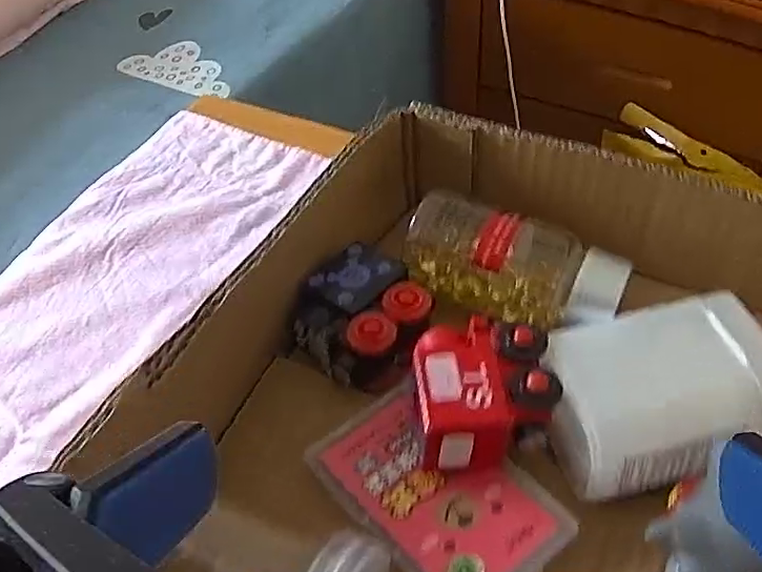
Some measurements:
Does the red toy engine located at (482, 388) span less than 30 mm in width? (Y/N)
N.
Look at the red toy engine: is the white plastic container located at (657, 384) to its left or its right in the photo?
right
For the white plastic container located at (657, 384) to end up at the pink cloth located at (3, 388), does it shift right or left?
left
